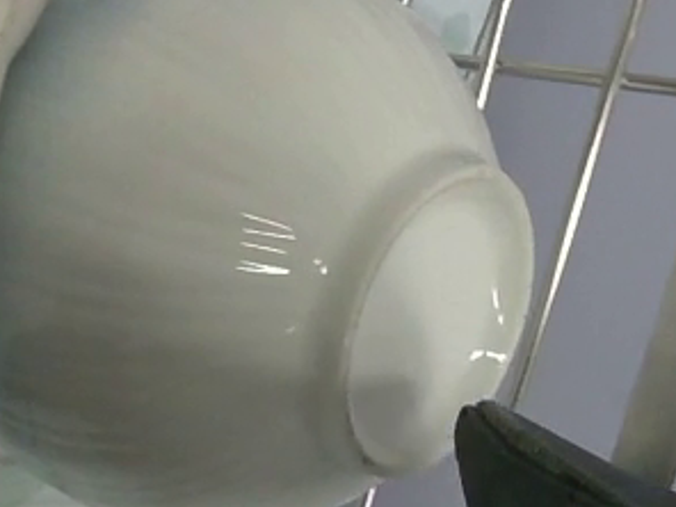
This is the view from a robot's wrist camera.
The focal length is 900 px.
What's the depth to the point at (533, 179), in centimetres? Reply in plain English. From the viewpoint of this photo, the point at (533, 179) is 35.2 cm away.
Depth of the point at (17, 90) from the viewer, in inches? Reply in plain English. From the lens, the point at (17, 90) is about 4.9 in away.
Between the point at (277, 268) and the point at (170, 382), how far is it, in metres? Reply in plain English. In the real scene, the point at (170, 382) and the point at (277, 268) are separated by 0.022 m, point to point.
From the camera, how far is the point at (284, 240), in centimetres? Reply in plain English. In camera coordinates, the point at (284, 240) has a depth of 12.6 cm.
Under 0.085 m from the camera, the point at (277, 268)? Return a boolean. False
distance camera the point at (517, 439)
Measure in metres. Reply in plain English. In camera coordinates, the point at (517, 439) has a depth of 0.127 m.
